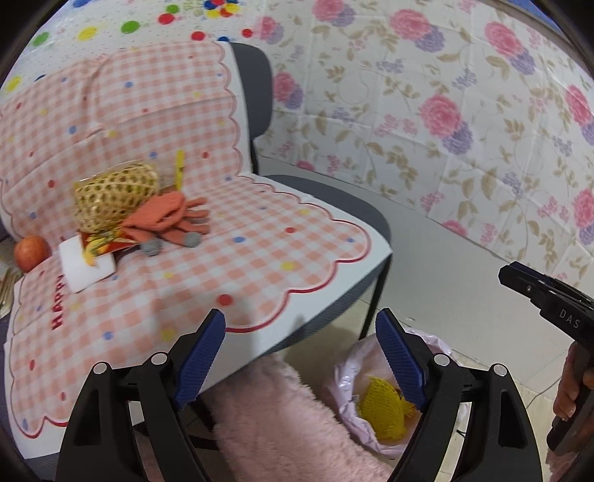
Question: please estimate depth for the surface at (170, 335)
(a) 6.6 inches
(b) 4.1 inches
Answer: a

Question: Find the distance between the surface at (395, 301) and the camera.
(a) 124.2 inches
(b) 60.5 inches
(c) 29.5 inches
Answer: c

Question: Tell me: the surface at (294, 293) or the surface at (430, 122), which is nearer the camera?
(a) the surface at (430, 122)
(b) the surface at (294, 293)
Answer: b

